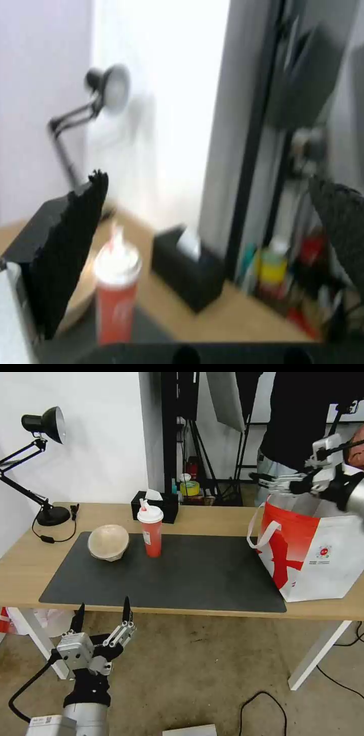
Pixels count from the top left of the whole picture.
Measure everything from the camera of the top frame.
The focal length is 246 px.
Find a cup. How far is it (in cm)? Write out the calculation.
Pixel: (116, 293)
Edges: (95, 284), (137, 284)
Size in pixels = 137 − 95 = 42 px
True size ≈ 7.3 cm
Depth = focal length × true size ÷ size in pixels = 246 × 7.3 ÷ 42 = 42.8 cm
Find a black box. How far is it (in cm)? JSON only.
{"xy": [189, 275], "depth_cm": 66.6}
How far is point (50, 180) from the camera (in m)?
1.240
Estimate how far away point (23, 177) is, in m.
1.176
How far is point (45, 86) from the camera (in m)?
1.120
